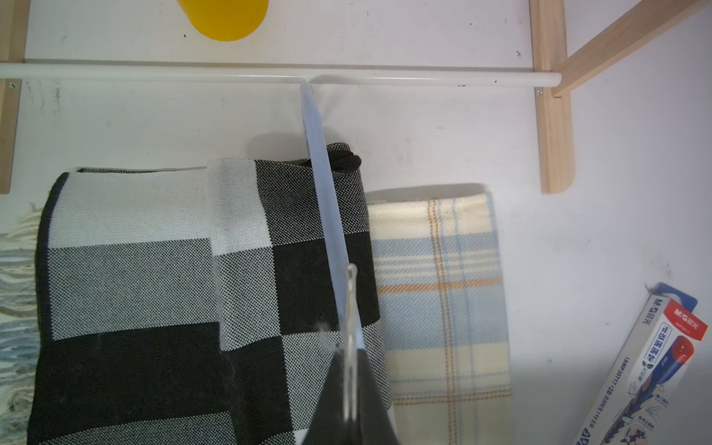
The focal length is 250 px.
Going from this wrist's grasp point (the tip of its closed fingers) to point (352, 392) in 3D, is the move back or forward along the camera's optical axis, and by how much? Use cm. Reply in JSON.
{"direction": "back", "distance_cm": 2.3}

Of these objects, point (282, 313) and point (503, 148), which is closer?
point (282, 313)

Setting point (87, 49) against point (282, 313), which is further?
point (87, 49)

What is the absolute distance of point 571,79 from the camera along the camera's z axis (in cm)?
25.2

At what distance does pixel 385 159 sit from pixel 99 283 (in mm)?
295

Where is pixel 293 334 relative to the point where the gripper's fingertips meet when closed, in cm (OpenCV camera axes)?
(-5.2, 4.6, 12.8)

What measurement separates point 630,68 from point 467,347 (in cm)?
35.3

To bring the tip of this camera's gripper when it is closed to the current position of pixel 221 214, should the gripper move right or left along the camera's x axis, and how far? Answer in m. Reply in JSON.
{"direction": "left", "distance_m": 0.114}

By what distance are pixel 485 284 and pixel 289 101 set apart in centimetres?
27.2

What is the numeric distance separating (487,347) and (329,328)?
0.156 m

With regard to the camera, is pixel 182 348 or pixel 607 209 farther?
pixel 607 209

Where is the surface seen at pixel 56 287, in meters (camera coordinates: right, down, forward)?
(-0.265, 0.057, 0.224)

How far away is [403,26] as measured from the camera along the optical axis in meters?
0.284

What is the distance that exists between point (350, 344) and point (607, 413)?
0.335 metres

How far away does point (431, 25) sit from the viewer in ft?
0.934

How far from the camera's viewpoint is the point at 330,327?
22.7 centimetres

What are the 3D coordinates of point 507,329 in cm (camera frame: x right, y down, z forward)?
(15.4, 10.2, 24.7)

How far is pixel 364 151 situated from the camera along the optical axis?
270 millimetres

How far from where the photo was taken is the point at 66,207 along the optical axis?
242 mm

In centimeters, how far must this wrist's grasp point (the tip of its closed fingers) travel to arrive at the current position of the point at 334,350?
14.6

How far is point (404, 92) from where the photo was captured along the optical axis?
0.277 m

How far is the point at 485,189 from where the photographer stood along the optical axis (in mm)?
271

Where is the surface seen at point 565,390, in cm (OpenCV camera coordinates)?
(22.4, 16.7, 26.0)

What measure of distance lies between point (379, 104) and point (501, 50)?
0.507ft

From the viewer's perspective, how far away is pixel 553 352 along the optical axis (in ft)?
0.859
